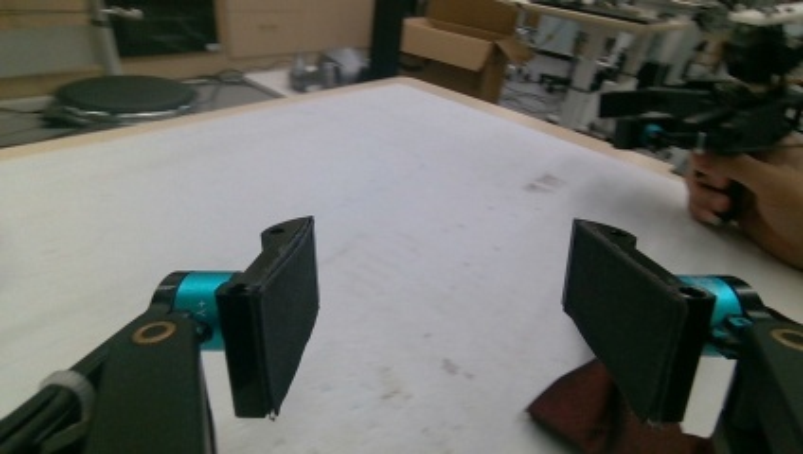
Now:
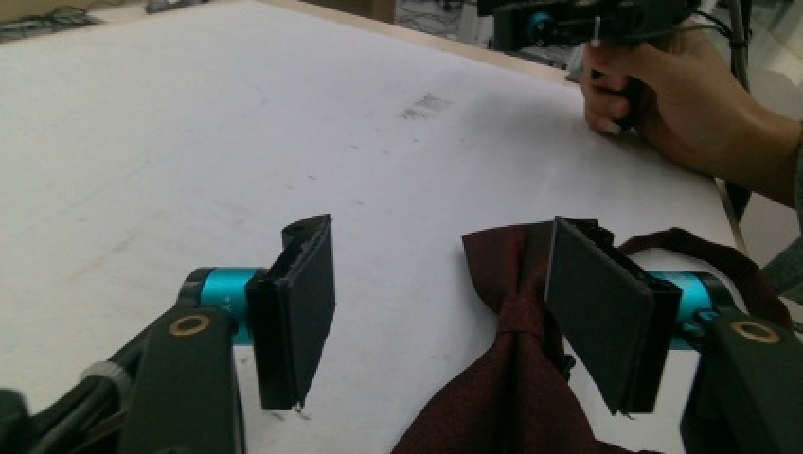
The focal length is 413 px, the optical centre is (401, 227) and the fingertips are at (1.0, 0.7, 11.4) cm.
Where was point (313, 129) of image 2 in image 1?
[459, 191]
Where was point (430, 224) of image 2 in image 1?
[551, 271]
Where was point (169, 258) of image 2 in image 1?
[372, 264]
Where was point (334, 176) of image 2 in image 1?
[477, 227]
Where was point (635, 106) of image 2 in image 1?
[736, 203]
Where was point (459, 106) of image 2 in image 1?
[573, 186]
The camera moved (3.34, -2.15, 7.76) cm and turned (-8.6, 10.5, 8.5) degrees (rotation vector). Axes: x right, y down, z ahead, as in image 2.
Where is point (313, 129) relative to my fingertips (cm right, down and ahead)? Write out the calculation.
Match in image 1: (459, 191)
Lens distortion: small
With the camera's turn undone = (459, 191) rotated by (8.6, -10.5, -8.5) degrees = (373, 125)
Shift in x = 373 − 313 = 60 px
Pixels from centre = 373 − 401 = -28 px
Depth = (focal length × move right − pixels from centre × move ahead) ÷ shift = (413 × 3.34 − (-28) × 7.76) ÷ 60 = (1379.42 − (-217.28)) ÷ 60 = 1596.7 ÷ 60 = 26.6 cm
Right of the camera = (x − centre x) × depth ÷ focal length = (313 − 401) × 26.6 ÷ 413 = -5.7 cm
Down from the camera = (y − centre y) × depth ÷ focal length = (129 − 227) × 26.6 ÷ 413 = -6.3 cm
Offset = (right, down, depth) − fingertips = (-5.7, -6.3, 26.6) − (1.0, 0.7, 11.4) = (-6.7, -7.0, 15.2) cm
Would the fingertips close on that exact spot? no
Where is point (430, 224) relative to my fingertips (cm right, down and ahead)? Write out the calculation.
Match in image 1: (551, 271)
Lens distortion: small
With the camera's turn undone = (551, 271) rotated by (8.6, -10.5, -8.5) degrees = (470, 192)
Shift in x = 470 − 430 = 40 px
Pixels from centre = 470 − 401 = 69 px
Depth = (focal length × move right − pixels from centre × move ahead) ÷ shift = (413 × 3.34 − 69 × 7.76) ÷ 40 = (1379.42 − 535.44) ÷ 40 = 843.98 ÷ 40 = 21.1 cm
Right of the camera = (x − centre x) × depth ÷ focal length = (430 − 401) × 21.1 ÷ 413 = 1.5 cm
Down from the camera = (y − centre y) × depth ÷ focal length = (224 − 227) × 21.1 ÷ 413 = -0.2 cm
Offset = (right, down, depth) − fingertips = (1.5, -0.2, 21.1) − (1.0, 0.7, 11.4) = (0.5, -0.9, 9.7) cm
Would the fingertips close on that exact spot? no
